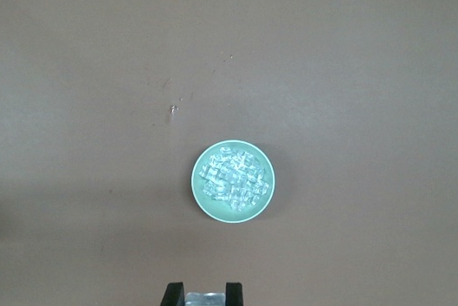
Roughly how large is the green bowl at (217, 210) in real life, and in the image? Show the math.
Real size ~ 13.7 cm
Edge pixels: (233, 139), (233, 222)
Apparent size = 222 - 139 = 83 px
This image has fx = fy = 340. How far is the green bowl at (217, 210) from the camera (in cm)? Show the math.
Distance = focal length * real size / apparent size = 340 * 13.7 / 83 = 56.1 cm
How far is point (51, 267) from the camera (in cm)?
61.6
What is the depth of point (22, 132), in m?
0.589
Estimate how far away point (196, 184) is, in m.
0.562
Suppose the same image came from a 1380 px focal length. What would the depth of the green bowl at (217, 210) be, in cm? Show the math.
Distance = focal length * real size / apparent size = 1380 * 13.7 / 83 = 227.8 cm
